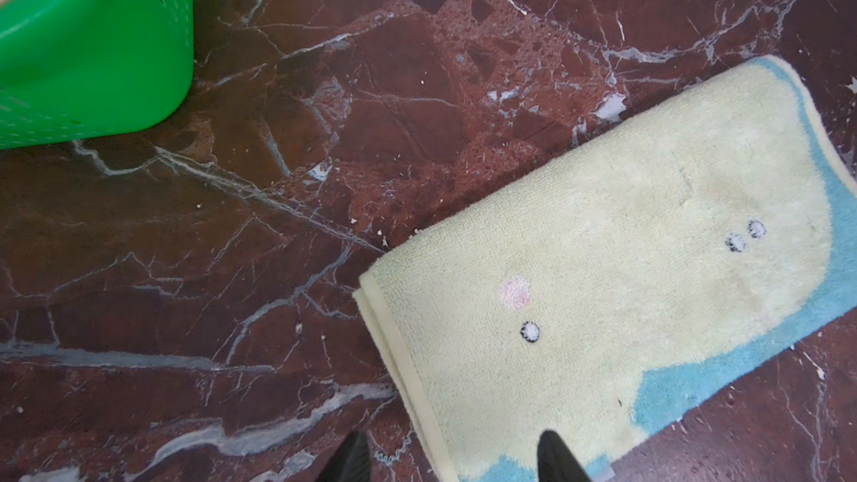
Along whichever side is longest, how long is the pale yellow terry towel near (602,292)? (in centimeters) 25.5 cm.
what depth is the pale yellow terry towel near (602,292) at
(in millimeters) 184 mm.
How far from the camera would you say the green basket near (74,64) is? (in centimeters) 14.4 cm.
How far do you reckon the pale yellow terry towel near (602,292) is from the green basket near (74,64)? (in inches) 9.4 in.
